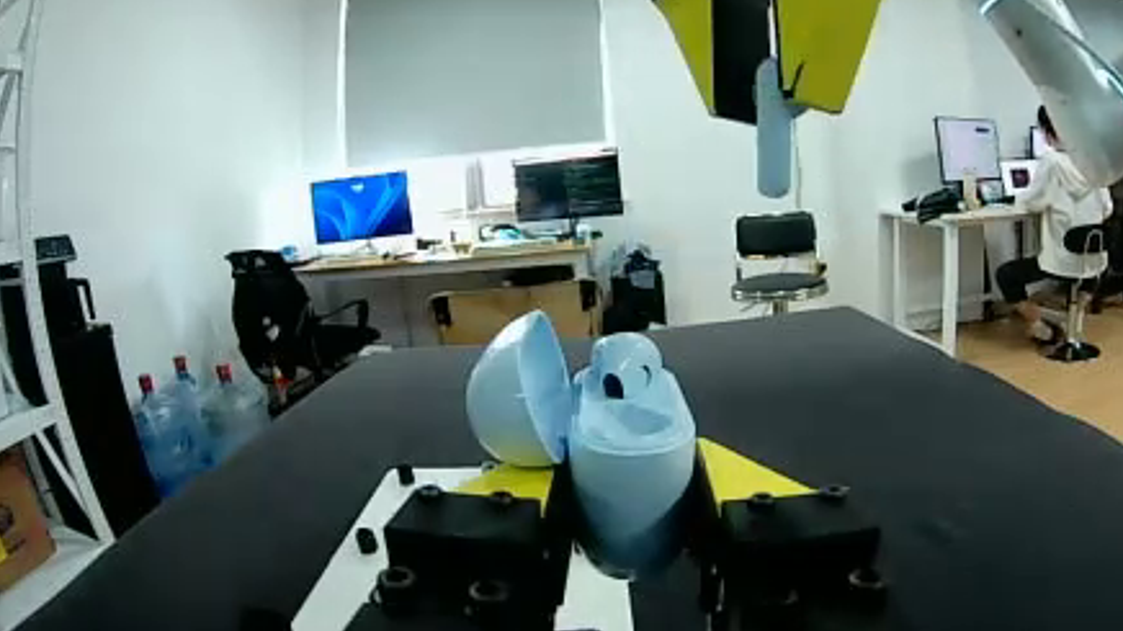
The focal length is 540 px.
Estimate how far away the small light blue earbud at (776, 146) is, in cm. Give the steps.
Physical span ≈ 3.1 cm
Edges: (776, 57), (776, 199)
Span in pixels = 199 − 57 = 142 px
Distance = focal length × physical span ÷ span in pixels = 540 × 3.1 ÷ 142 = 11.8 cm
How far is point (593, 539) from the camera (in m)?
0.09
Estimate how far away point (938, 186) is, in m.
2.68
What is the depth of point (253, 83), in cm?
229.4
